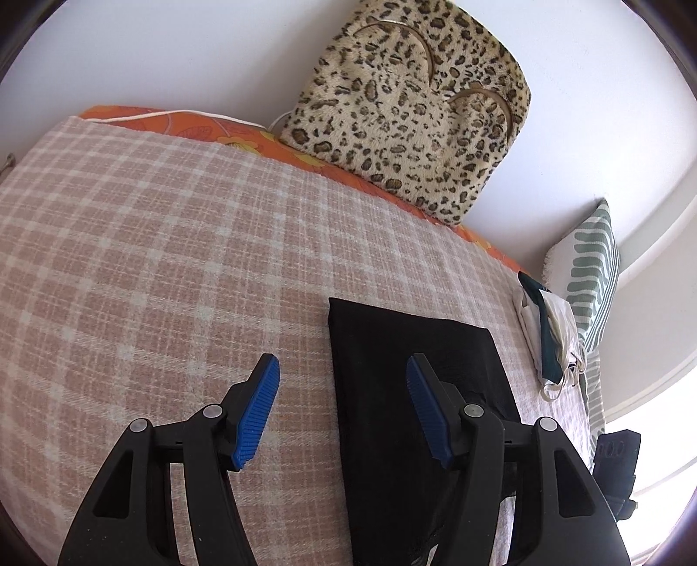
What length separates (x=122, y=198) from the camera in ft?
0.562

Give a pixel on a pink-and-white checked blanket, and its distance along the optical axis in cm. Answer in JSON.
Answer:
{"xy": [173, 269], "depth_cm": 16.9}

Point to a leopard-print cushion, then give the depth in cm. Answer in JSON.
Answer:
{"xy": [409, 109], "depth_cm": 33.9}

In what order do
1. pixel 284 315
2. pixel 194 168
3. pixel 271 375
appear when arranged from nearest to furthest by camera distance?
pixel 271 375 → pixel 284 315 → pixel 194 168

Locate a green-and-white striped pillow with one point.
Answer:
(587, 269)

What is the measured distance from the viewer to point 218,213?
0.219m

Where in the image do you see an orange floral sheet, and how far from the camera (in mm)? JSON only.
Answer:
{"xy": [243, 135], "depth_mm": 321}

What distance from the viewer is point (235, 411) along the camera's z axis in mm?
74

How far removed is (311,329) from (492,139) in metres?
0.455

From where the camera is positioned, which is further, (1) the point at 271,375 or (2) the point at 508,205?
(2) the point at 508,205

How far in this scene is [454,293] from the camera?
0.346 m

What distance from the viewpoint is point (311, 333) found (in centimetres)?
20.2

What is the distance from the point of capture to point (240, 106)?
1.144ft

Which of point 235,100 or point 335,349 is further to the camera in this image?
point 235,100

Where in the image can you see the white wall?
[173, 53]

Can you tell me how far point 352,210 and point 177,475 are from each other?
1.060 feet

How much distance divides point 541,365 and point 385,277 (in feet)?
1.133

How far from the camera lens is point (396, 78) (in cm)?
30.6

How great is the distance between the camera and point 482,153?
39.1 cm

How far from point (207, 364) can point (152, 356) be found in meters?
0.038

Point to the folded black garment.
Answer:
(402, 392)

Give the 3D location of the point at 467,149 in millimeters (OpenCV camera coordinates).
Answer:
(216, -244, 388)

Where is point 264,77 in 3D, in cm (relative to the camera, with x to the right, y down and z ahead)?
(-13.0, -34.3, 32.2)
